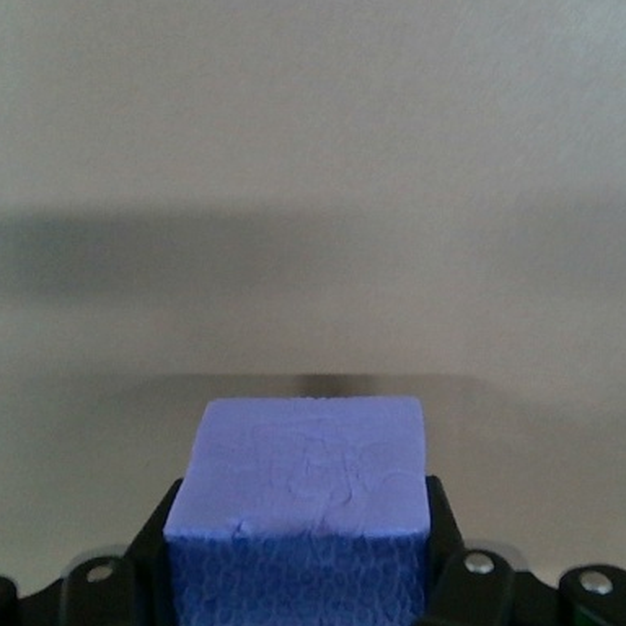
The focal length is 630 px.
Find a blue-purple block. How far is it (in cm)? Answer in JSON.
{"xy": [297, 530], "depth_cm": 12.3}
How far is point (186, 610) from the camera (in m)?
0.126
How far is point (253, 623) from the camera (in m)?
0.126
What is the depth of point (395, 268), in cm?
20.5
